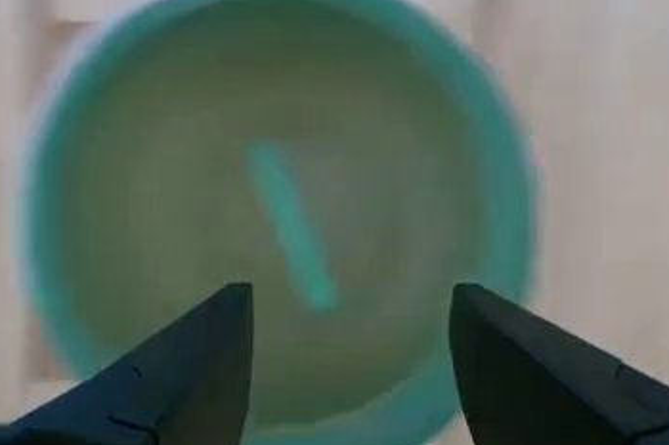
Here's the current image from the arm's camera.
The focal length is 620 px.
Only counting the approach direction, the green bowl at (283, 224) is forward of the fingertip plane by 0.17 m.
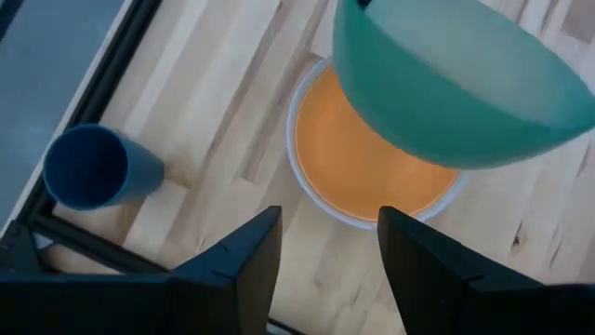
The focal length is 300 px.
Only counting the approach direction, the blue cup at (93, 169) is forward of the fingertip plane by 0.20 m.
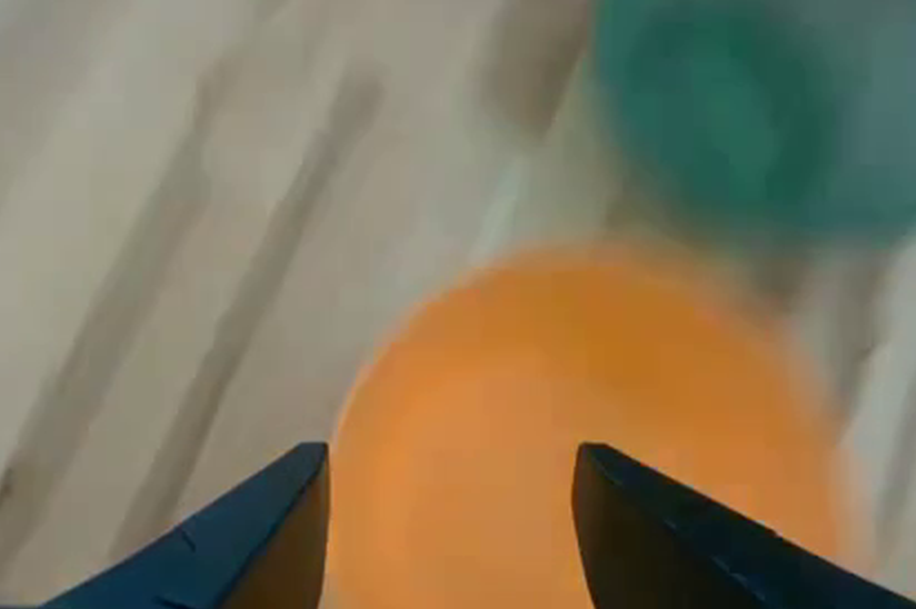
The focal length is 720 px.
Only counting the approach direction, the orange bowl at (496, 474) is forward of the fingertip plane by 0.14 m.
